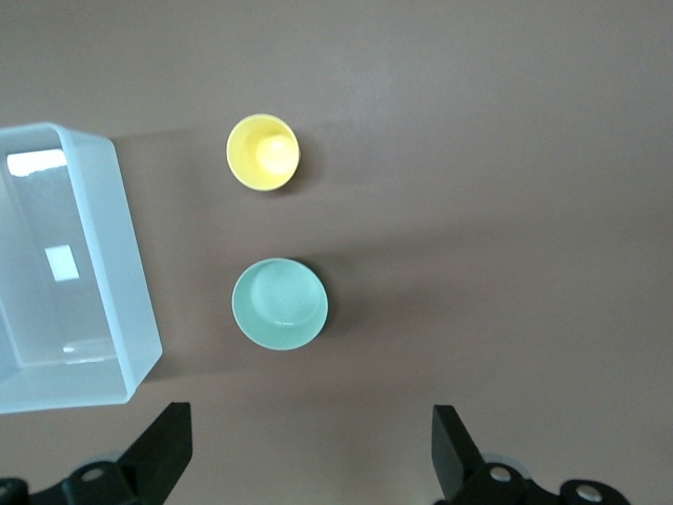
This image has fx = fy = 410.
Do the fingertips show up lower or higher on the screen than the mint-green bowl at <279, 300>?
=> Lower
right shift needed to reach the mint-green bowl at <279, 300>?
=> No
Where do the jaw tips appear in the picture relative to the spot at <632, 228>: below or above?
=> Below
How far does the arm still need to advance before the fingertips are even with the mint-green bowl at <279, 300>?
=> ~386 mm
